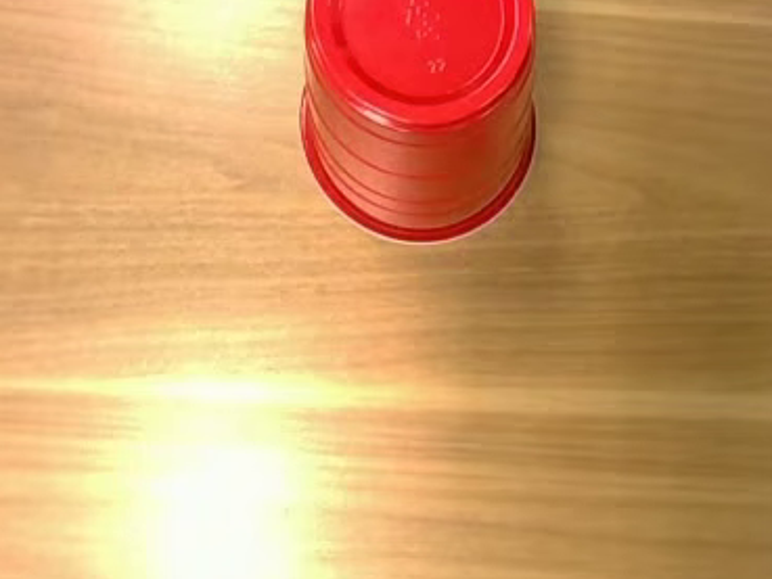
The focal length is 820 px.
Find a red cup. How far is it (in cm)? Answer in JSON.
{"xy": [419, 120], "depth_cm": 22.5}
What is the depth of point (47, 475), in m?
0.33
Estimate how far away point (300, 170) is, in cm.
32.9
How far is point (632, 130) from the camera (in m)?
0.34
